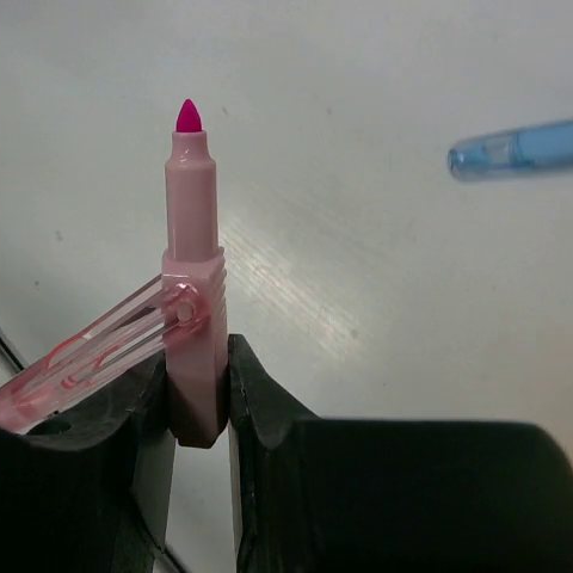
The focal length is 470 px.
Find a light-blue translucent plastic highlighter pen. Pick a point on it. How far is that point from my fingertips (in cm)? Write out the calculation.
Where the fingertips would meet: at (203, 343), depth ≈ 14.9 cm
Light-blue translucent plastic highlighter pen: at (552, 146), depth ≈ 26.3 cm
Ahead = object depth - fingertip depth = 26.3 - 14.9 = 11.4 cm
Right of the fingertips ≈ 19.3 cm
Down from the fingertips ≈ -9.7 cm
Total distance = √(ahead² + right² + down²) = √(11.4² + 19.3² + (-9.7)²) = 24.4 cm
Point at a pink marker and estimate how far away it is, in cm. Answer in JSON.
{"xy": [176, 315], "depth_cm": 9.8}
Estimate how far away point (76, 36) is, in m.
0.423
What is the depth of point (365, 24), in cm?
33.5
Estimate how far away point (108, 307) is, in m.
0.335
